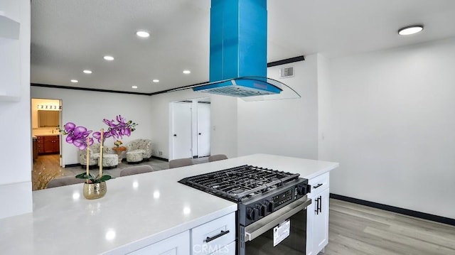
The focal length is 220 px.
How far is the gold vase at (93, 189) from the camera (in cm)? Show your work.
Endpoints: (83, 190), (106, 190)
Actual span ≈ 14.1 cm
Span in the image = 106 - 83 = 23 px
Distance from the camera = focal length · actual span / span in the image = 220 · 14.1 / 23 = 134.9 cm
